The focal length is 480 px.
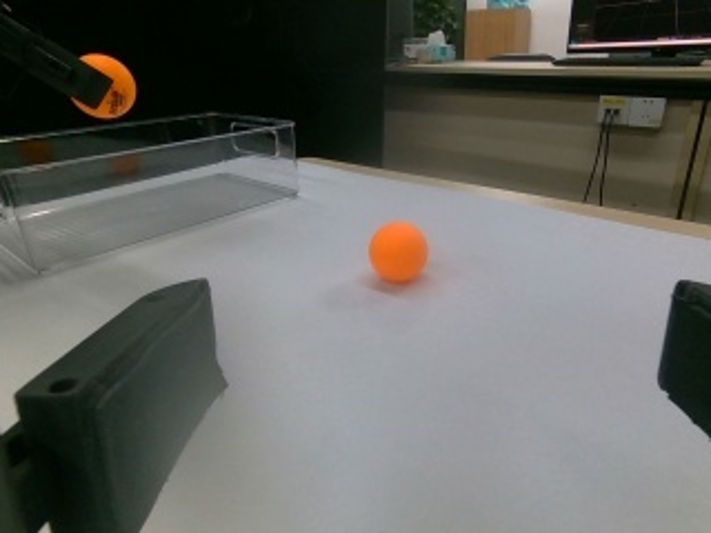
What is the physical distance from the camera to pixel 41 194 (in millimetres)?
353

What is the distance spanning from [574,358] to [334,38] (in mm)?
1138

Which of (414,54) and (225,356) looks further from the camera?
(414,54)

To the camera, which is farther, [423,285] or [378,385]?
[423,285]

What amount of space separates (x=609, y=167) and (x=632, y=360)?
1.384 m

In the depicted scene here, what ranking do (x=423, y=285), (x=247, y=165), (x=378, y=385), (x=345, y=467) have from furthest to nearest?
(x=247, y=165) > (x=423, y=285) > (x=378, y=385) > (x=345, y=467)

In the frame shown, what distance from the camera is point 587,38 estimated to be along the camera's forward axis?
1.620 meters

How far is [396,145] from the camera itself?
1.943m

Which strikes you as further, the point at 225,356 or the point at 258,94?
the point at 258,94

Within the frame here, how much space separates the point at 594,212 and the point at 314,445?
0.418 metres

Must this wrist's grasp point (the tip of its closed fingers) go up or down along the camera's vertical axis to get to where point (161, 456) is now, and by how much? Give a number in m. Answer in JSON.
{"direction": "down", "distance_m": 0.022}

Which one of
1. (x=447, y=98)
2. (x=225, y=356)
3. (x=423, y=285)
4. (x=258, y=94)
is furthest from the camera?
(x=447, y=98)

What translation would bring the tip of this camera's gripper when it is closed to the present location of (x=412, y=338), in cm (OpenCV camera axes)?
(1.4, 3.3, 15.4)

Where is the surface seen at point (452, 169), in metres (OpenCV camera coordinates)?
(0.367, -0.364, 1.797)

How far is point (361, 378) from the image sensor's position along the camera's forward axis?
0.780ft

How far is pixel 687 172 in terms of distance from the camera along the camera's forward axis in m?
1.279

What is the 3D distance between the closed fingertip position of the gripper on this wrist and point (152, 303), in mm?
59

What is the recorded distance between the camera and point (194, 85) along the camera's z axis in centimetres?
95.1

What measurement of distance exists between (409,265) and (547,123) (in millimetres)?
1398

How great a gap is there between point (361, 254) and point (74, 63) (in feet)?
0.718

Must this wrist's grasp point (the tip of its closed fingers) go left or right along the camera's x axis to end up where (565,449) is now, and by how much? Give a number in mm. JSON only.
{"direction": "right", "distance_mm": 66}

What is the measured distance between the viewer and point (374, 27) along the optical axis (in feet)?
4.068

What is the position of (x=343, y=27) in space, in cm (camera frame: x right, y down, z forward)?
(-2.8, -59.1, 119.5)

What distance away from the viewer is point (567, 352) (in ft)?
0.801

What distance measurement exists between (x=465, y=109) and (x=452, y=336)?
5.144ft

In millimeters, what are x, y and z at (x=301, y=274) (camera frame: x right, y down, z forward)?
(-38, 6, 351)

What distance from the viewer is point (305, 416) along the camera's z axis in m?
0.216
